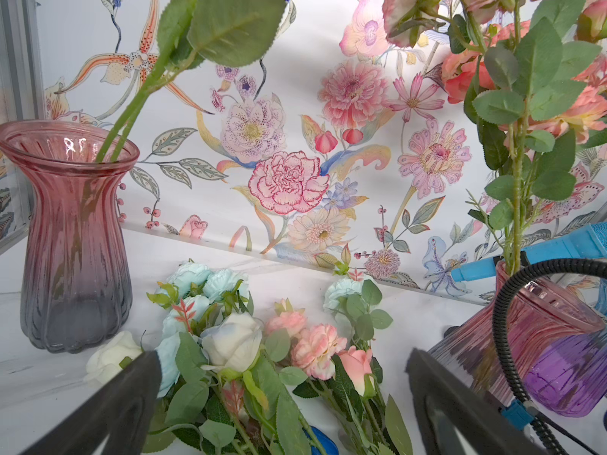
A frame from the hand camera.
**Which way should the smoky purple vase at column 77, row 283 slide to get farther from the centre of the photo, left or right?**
left

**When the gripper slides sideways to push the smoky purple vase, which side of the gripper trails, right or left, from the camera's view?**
right

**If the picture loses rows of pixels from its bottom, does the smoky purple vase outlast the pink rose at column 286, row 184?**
no

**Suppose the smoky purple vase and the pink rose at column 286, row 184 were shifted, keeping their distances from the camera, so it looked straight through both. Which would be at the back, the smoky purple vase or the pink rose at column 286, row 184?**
the pink rose

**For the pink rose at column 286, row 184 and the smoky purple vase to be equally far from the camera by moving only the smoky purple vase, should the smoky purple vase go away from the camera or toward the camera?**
away from the camera

